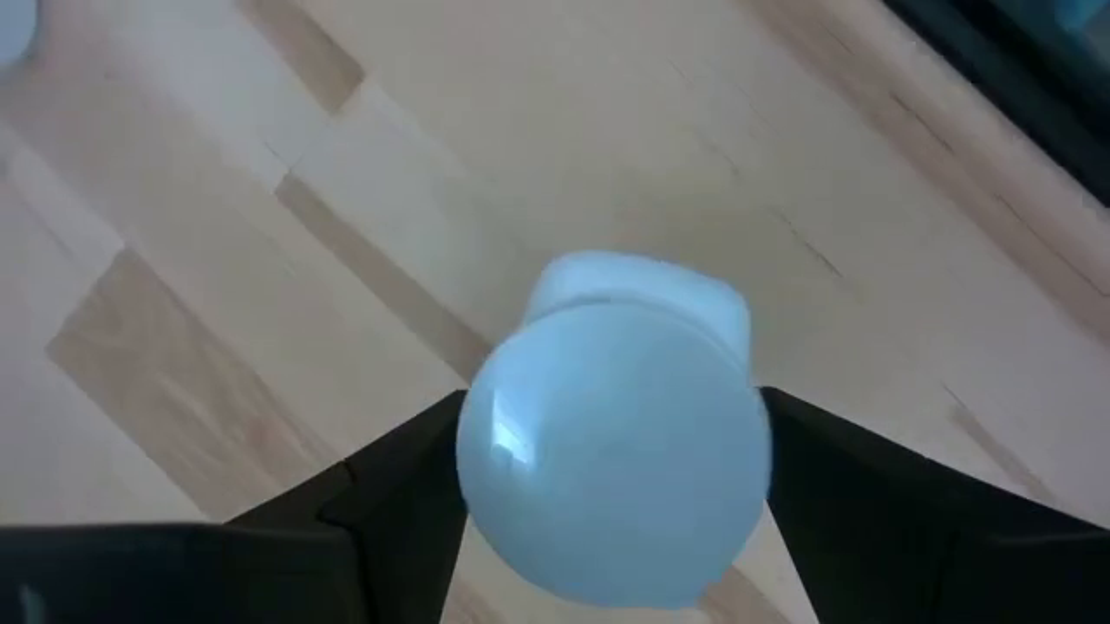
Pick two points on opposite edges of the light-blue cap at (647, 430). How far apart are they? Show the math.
Actual size ~ 4.2 cm
Edges: (459, 424), (771, 434)
Size in pixels = sqrt((771 - 459)**2 + (434 - 424)**2) = 312 px
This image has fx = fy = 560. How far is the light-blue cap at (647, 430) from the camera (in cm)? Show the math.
Depth = focal length * actual size / size in pixels = 560 * 4.2 / 312 = 7.5 cm
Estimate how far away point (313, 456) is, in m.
0.167
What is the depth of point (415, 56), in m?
0.151
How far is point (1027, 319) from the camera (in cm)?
13.7
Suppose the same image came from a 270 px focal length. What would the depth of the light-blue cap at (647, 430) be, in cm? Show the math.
Depth = focal length * actual size / size in pixels = 270 * 4.2 / 312 = 3.6 cm
